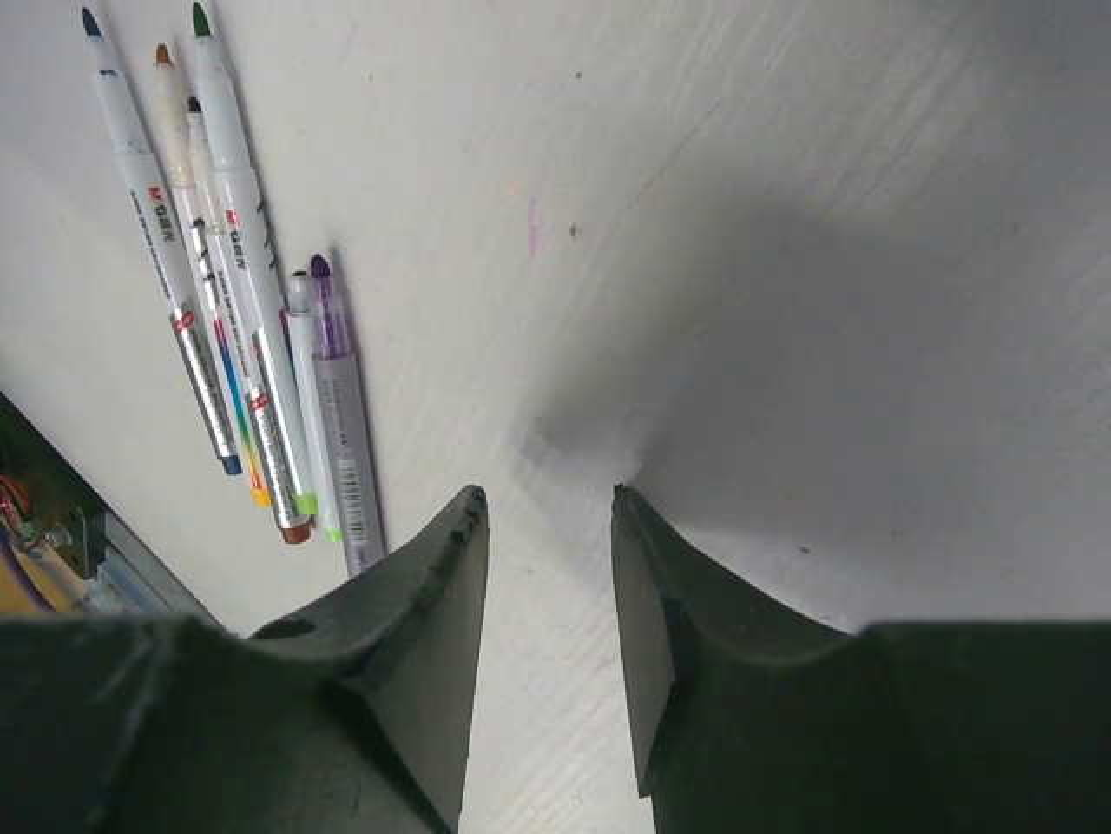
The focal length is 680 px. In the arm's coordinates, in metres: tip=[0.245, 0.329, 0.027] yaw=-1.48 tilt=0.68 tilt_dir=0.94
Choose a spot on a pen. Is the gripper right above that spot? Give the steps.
Pen: at (141, 172)
Where the gripper would land: (574, 482)
Error right in the image: about -0.138 m
Error up in the image: about 0.062 m
Image right, in the arm's axes = (cos(yaw), sin(yaw)) = (cos(-1.48), sin(-1.48)) = (0.091, -0.996)
Image up, in the arm's axes = (-sin(yaw), cos(yaw)) = (0.996, 0.091)
Move = error right * image right + error up * image up = -0.138 * (0.091, -0.996) + 0.062 * (0.996, 0.091) = (0.049, 0.143) m
New position = tip + move = (0.245, 0.329) + (0.049, 0.143) = (0.294, 0.472) m
Length of the move = sqrt(0.049^2 + 0.143^2) = 0.151 m
Lined up (within 0.02 m)? 0.151 >= 0.02, so no
